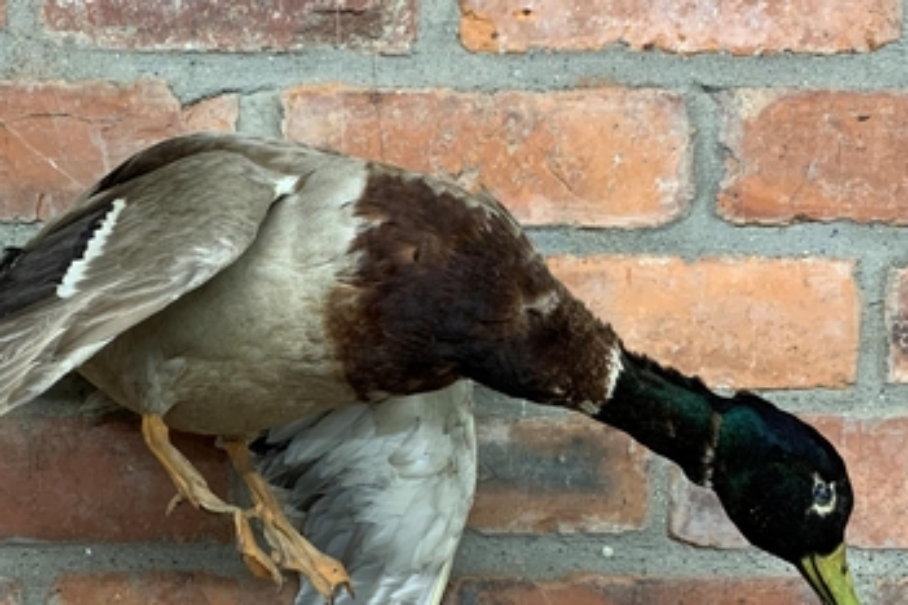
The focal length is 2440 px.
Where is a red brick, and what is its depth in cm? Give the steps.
Pixel: (679, 3)
Edges: (461, 3), (896, 3)
Size in pixels = 896 − 461 = 435 px
Real size ≈ 21.6 cm
Depth = focal length × real size ÷ size in pixels = 2440 × 21.6 ÷ 435 = 121.2 cm
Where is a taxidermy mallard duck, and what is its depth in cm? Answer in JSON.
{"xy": [324, 391], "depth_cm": 112.8}
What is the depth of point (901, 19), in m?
1.210
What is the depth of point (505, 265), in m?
1.136
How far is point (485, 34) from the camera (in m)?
1.210
